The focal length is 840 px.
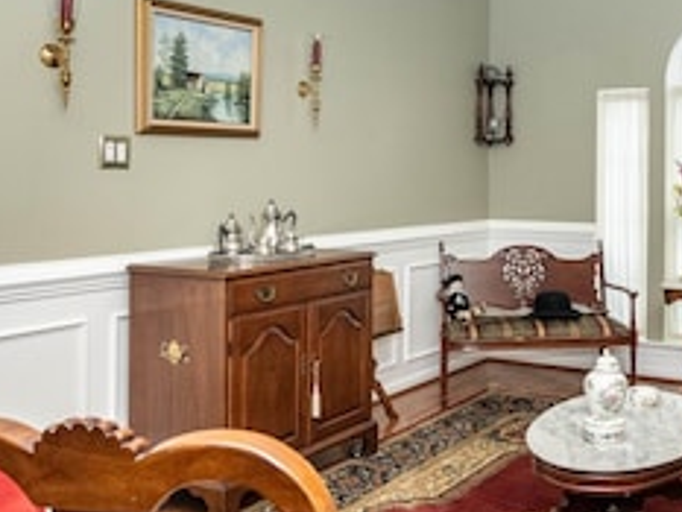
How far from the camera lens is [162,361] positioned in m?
3.60

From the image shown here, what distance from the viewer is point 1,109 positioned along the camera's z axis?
3.32m

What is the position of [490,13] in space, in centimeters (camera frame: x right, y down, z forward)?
(105, -171, 574)

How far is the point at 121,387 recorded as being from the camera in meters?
3.76

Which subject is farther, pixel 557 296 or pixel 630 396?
pixel 557 296

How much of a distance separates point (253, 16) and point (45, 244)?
1.42 m

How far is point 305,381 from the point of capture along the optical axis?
3724mm

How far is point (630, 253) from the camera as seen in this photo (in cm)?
522

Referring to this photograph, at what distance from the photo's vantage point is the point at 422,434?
14.2 feet

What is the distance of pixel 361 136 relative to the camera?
4788 millimetres

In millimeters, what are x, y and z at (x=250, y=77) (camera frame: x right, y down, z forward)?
(-399, -855, 4126)

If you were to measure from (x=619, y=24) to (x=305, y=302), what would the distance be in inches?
116

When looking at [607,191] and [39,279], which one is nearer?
[39,279]

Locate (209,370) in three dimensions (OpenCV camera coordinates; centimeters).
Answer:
(-46, 41, 344)

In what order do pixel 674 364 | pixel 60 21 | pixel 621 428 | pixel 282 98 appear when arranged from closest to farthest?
1. pixel 621 428
2. pixel 60 21
3. pixel 282 98
4. pixel 674 364

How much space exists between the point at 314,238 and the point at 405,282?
836 mm

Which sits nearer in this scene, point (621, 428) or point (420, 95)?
point (621, 428)

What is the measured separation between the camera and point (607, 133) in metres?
5.26

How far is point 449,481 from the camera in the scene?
369cm

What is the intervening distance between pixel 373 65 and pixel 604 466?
294cm

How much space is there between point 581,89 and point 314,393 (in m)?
2.86

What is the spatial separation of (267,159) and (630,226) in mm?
2400

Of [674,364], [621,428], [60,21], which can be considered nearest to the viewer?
[621,428]
